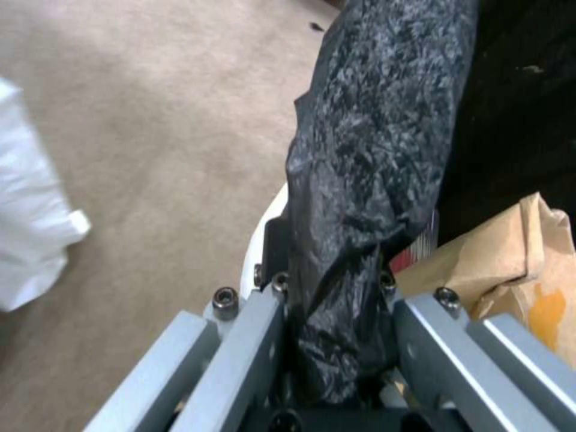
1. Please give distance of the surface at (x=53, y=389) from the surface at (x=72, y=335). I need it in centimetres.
5.7 cm
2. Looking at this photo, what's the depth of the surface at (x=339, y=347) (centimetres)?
9.2 cm
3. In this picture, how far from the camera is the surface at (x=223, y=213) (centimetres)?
61.1 cm
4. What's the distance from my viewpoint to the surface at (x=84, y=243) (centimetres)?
50.3 cm
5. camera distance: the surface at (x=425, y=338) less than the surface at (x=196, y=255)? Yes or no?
Yes
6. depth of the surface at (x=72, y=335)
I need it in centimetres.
43.1 cm
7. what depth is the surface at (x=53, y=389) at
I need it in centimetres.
39.4 cm
